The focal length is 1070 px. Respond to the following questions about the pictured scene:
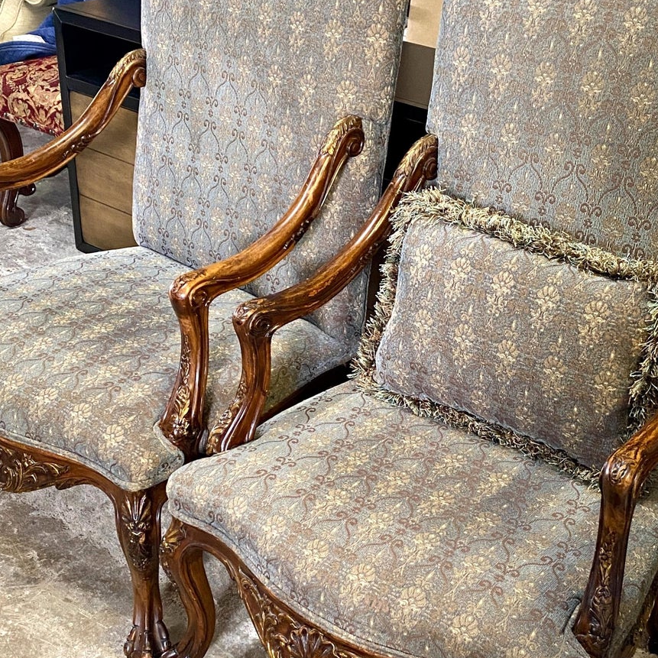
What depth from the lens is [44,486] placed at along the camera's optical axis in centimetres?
173

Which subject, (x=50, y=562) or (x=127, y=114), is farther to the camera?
(x=127, y=114)

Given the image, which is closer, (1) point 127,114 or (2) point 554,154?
(2) point 554,154

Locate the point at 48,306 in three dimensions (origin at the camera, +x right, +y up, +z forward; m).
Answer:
(-0.49, 0.04, 1.88)

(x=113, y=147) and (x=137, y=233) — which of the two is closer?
(x=137, y=233)

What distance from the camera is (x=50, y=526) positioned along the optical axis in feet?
6.73

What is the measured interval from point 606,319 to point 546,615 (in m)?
0.41

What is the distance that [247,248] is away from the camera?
1696 millimetres

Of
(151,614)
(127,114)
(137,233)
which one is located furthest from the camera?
(127,114)

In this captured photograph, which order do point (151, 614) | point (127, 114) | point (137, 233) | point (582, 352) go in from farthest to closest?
1. point (127, 114)
2. point (137, 233)
3. point (151, 614)
4. point (582, 352)

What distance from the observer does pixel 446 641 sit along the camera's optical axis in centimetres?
124

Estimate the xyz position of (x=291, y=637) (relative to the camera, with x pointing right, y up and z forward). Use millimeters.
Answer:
(-50, -409, 1392)

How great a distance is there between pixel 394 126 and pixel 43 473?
946 mm

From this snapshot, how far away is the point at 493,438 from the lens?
61.5 inches

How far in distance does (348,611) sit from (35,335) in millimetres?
786

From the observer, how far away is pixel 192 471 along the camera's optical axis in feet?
4.92

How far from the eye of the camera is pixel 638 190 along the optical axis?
1433mm

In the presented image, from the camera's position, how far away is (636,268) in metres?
1.43

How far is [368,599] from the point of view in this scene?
129cm

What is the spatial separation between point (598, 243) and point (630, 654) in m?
0.56

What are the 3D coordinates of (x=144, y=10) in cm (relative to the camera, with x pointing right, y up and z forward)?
(-34, 58, 202)

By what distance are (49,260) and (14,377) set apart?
4.68 ft

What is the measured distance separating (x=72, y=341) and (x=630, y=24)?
0.99 m
